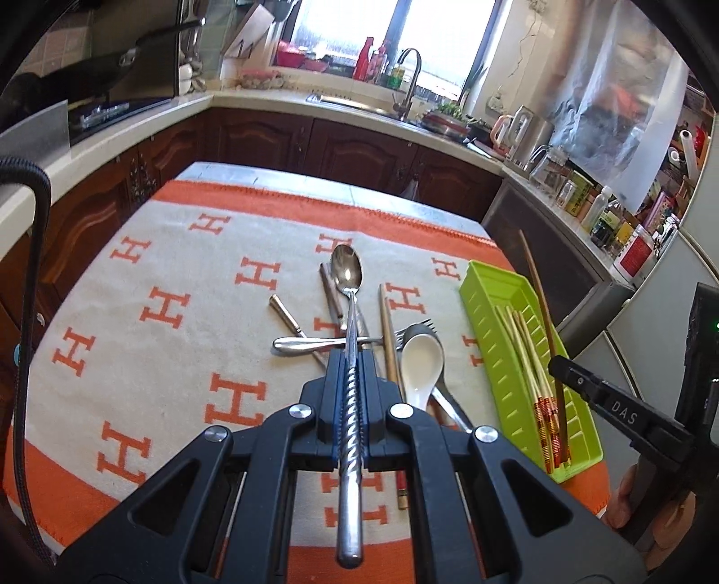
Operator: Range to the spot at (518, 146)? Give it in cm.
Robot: 92.0
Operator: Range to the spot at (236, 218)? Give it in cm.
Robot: 35.6
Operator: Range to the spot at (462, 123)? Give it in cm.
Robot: 96.3
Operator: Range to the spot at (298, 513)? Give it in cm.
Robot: 13.4
